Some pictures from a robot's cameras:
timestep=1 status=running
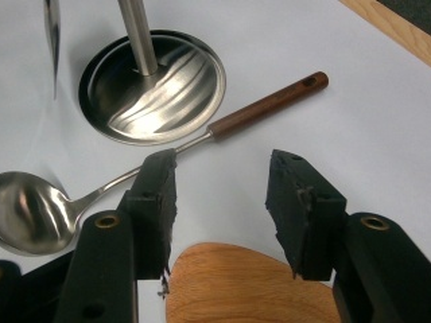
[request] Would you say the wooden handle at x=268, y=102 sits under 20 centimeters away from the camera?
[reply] no
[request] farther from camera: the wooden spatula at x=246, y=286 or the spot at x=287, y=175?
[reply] wooden spatula at x=246, y=286
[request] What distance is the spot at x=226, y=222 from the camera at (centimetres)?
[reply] 23.4
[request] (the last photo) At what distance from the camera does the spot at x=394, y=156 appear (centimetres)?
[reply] 26.4
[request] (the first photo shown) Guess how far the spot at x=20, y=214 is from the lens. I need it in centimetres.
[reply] 19.1
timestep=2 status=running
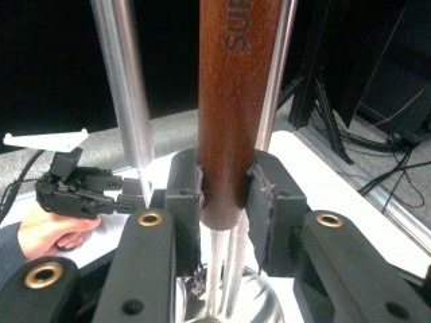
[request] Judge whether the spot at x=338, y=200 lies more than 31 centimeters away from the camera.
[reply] yes
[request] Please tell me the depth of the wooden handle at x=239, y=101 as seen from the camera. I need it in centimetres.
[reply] 7.7
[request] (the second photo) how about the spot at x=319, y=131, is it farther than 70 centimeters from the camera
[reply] yes
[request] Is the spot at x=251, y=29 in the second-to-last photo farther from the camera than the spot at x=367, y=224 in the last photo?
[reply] no
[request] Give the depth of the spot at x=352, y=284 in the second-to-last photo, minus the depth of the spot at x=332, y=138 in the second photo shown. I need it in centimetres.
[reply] -139.4
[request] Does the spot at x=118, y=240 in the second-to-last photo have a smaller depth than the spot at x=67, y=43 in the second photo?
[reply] yes
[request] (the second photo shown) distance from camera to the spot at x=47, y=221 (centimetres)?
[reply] 34.5
